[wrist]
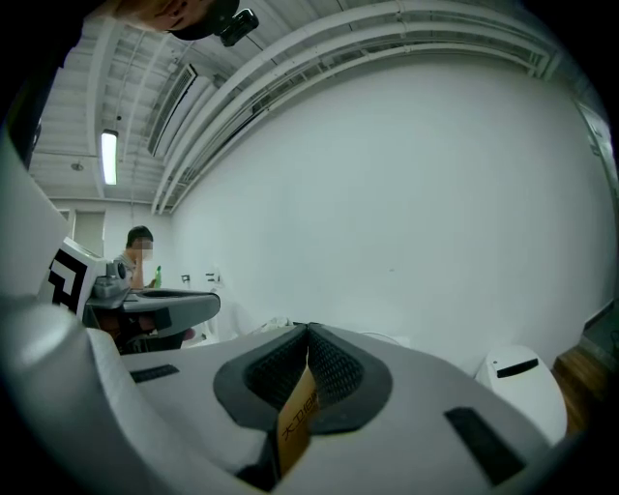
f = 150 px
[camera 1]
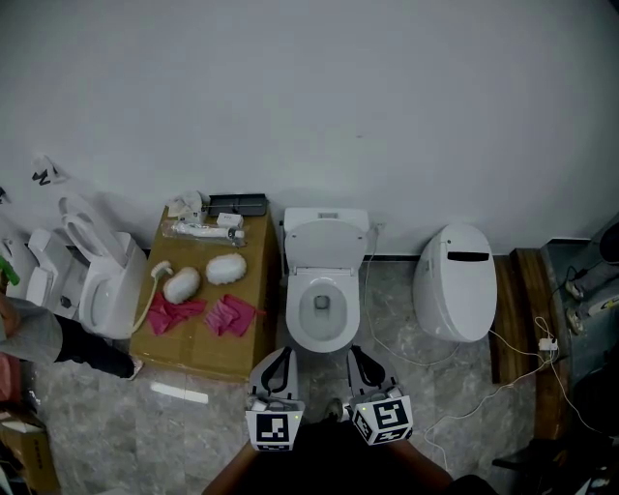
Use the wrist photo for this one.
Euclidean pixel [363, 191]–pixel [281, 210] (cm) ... 59.1
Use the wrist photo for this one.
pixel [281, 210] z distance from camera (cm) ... 105.4
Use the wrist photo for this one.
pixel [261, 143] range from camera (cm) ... 116.8
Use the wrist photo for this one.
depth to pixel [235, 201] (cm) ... 134.2
